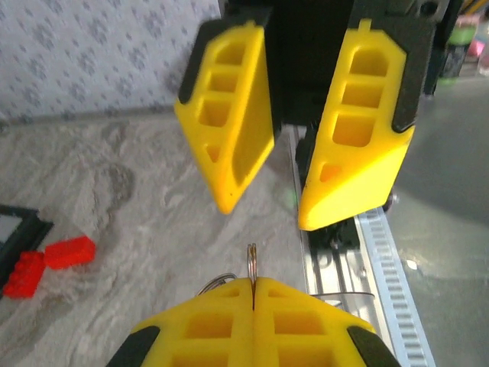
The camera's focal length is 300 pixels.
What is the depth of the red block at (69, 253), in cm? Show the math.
True span: about 3.8 cm
Endpoints: (66, 240), (72, 265)
Span in the image = sqrt((72 - 66)^2 + (265 - 240)^2) = 26 px
Depth = focal length * true span / span in the image = 300 * 3.8 / 26 = 43.8 cm
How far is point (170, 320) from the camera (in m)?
0.066
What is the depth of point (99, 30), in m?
0.595
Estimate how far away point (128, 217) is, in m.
0.494
